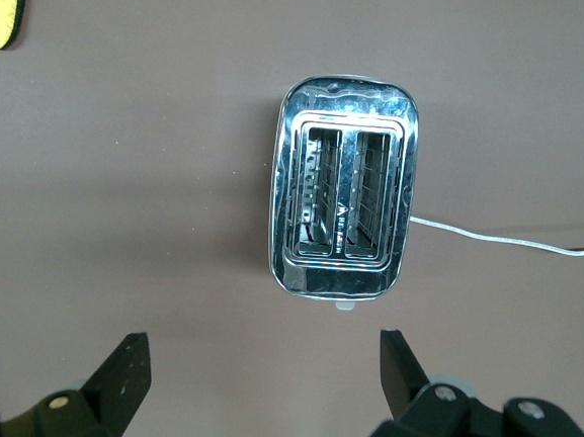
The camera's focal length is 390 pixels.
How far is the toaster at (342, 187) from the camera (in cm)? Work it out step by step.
True span: about 24.7 cm
Edges: (333, 301), (351, 77)
Apparent span = sqrt((351 - 333)^2 + (301 - 77)^2) = 225 px
Depth = focal length * true span / apparent span = 390 * 24.7 / 225 = 42.8 cm
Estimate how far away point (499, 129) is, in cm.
59.6
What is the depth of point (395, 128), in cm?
41.5
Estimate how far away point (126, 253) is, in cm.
61.2
